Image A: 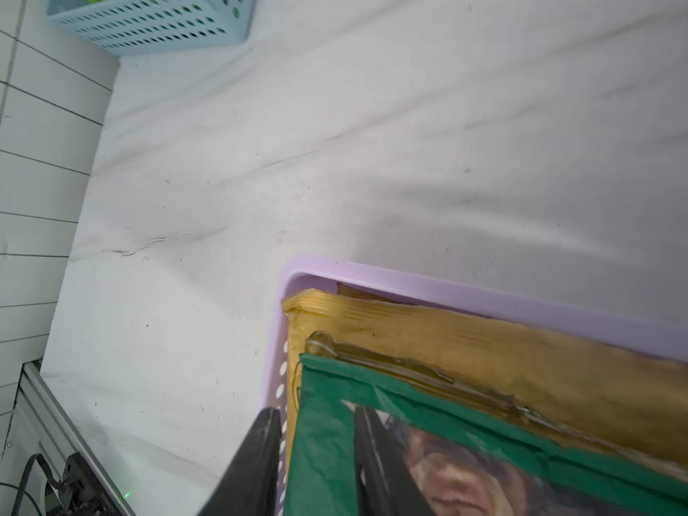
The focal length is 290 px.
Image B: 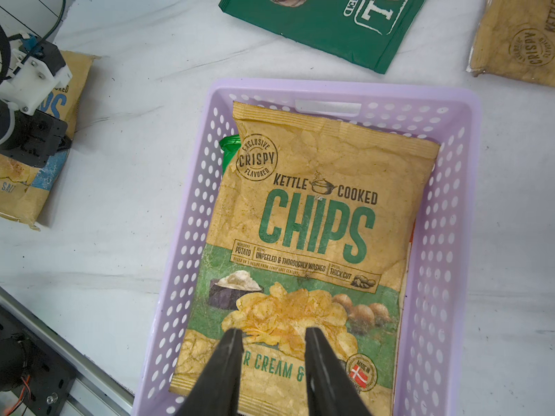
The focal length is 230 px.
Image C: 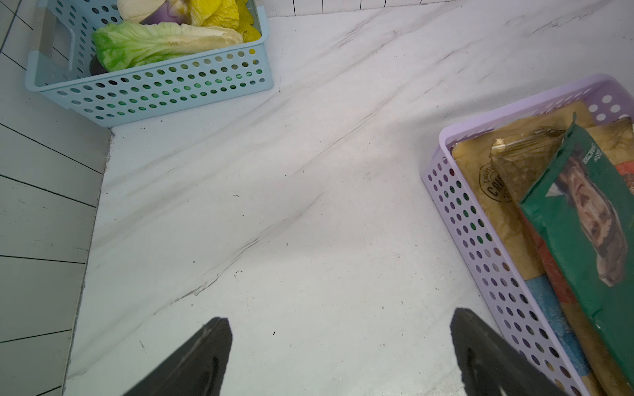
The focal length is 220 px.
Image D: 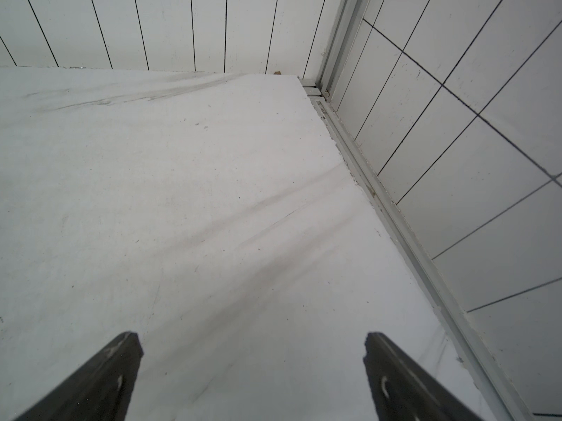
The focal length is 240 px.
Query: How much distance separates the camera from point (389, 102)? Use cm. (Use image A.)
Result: Roughly 24.3 cm from the viewpoint.
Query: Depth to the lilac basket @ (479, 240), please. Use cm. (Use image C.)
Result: 23.9 cm.
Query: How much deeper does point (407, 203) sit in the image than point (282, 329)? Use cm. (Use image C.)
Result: 4.8 cm, approximately.
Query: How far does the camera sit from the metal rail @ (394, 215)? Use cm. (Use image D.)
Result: I'd say 32.3 cm.
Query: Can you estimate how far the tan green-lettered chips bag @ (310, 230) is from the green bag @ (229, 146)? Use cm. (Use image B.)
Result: About 12.4 cm, straight-line.
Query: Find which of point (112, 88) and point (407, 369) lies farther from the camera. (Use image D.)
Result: Point (112, 88), it's more distant.
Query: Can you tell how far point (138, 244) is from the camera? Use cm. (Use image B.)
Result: Around 33.1 cm.
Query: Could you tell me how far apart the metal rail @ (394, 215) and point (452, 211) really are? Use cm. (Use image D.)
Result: Roughly 5.7 cm.
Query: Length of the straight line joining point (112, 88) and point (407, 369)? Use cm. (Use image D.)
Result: It comes to 42.6 cm.
